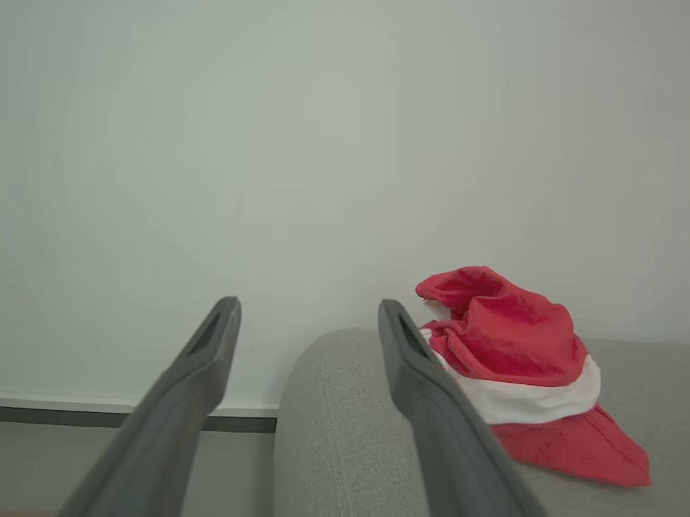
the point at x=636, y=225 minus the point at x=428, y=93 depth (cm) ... 14.4
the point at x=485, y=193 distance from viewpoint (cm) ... 64.1
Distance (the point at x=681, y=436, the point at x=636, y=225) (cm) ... 50.4
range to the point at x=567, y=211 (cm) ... 68.0
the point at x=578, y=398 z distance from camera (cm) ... 28.0
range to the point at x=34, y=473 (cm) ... 51.7
